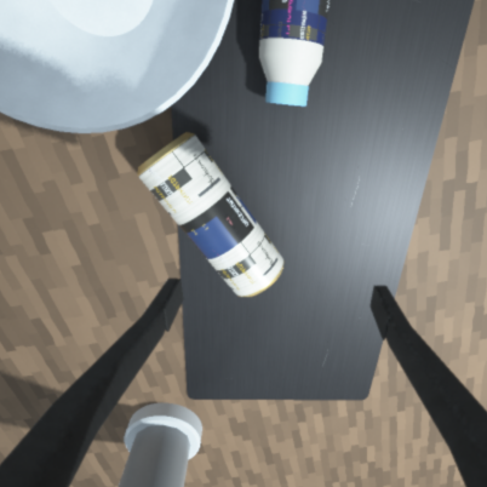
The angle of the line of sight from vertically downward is 23°.
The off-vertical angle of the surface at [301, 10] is 85°.
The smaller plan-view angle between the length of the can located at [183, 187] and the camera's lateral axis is 55°.
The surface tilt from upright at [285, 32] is 72°.
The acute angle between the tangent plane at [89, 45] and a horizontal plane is 43°.
